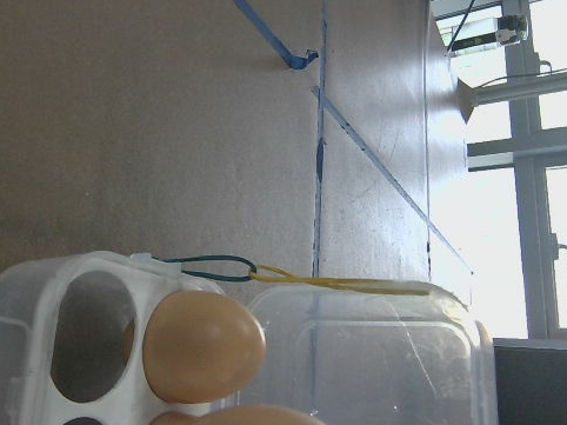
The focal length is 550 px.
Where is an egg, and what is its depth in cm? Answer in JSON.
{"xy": [204, 344], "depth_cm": 19.8}
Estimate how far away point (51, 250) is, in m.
0.208
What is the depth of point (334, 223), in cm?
46.5
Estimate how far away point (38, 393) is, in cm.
15.6
